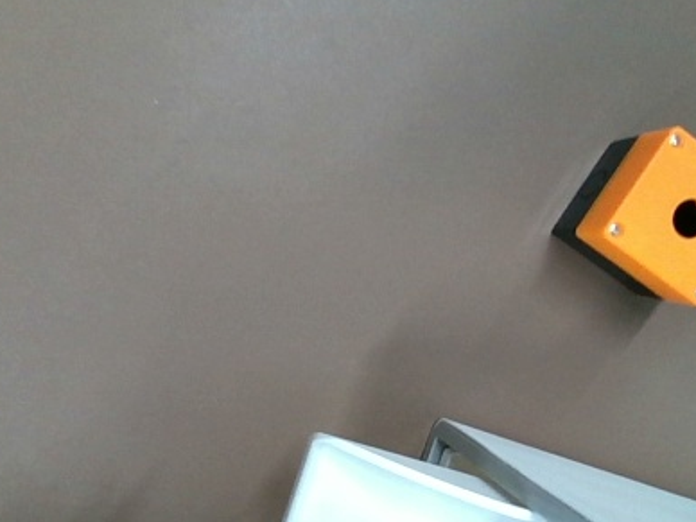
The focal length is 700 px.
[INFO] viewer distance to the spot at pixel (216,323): 42.2 cm.
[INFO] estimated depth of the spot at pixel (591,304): 46.2 cm.
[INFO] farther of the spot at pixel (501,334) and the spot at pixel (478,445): The spot at pixel (501,334).
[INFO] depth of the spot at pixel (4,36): 39.3 cm.
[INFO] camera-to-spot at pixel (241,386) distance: 42.7 cm.
